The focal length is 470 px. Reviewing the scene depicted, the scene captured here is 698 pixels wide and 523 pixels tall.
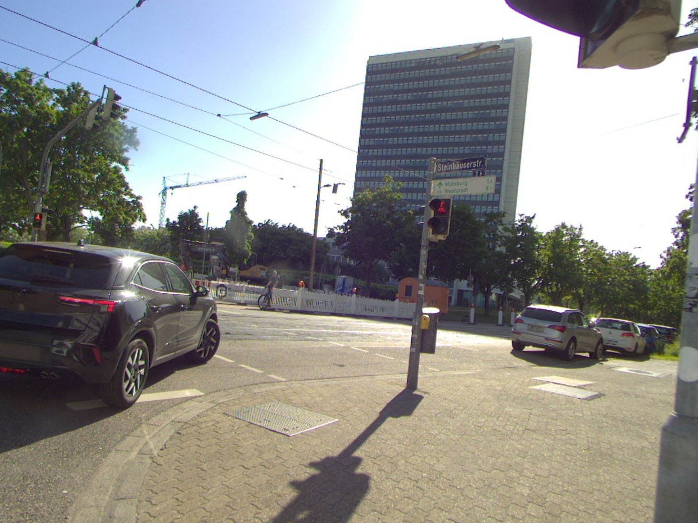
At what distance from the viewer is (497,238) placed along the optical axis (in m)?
54.3

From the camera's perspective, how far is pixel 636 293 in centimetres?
7751

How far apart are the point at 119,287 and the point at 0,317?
3.21 ft

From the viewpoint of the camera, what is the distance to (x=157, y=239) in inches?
2873

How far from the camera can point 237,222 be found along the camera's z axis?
30.7 m

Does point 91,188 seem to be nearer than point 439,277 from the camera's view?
Yes

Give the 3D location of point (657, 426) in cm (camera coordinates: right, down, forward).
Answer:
(440, 227, 677)

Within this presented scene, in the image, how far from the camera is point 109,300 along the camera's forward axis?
4.30 m

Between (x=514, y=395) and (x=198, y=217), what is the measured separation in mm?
39129

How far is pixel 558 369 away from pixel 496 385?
198 inches

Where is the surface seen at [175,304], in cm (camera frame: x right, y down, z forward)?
(-218, 52, 582)

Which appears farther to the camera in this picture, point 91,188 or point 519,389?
point 91,188

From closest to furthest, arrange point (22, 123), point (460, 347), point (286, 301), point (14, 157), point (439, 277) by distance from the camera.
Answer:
1. point (460, 347)
2. point (286, 301)
3. point (22, 123)
4. point (14, 157)
5. point (439, 277)

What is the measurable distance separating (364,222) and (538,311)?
20.6m

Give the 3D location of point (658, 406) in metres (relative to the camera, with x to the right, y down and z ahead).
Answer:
(5.47, 2.48, 8.41)

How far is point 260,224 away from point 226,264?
33231mm

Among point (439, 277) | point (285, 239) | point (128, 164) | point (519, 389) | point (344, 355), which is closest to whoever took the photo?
point (519, 389)

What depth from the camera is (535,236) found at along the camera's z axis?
6119 cm

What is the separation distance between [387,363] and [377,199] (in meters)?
29.3

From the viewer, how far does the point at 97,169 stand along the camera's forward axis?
3147 cm

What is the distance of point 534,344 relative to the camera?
1535 centimetres

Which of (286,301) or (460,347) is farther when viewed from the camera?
(286,301)

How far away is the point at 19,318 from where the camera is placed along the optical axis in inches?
155
